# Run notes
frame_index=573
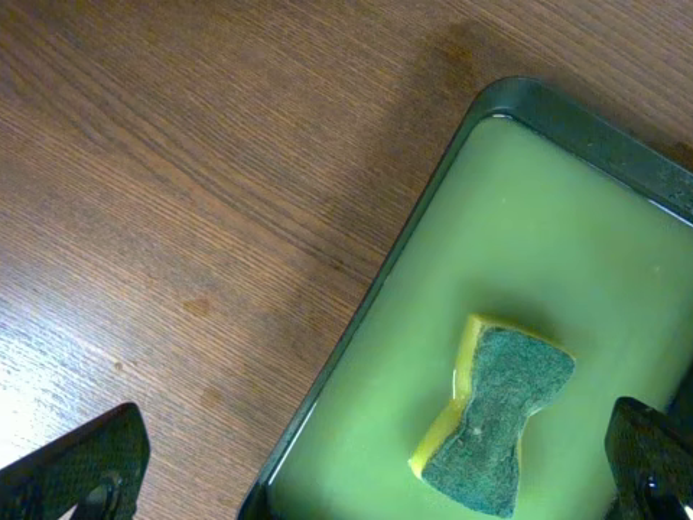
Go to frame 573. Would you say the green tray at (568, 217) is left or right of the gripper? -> right
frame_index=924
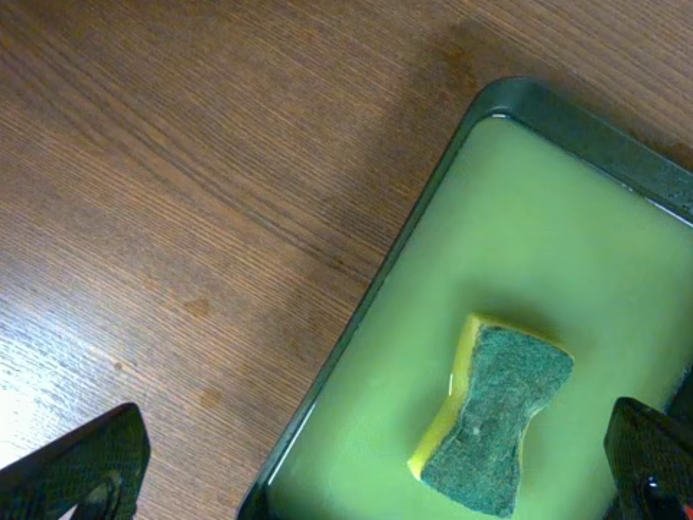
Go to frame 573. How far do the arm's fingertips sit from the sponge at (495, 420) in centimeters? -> 16.1 centimeters
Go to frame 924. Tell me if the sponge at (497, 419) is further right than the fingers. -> yes
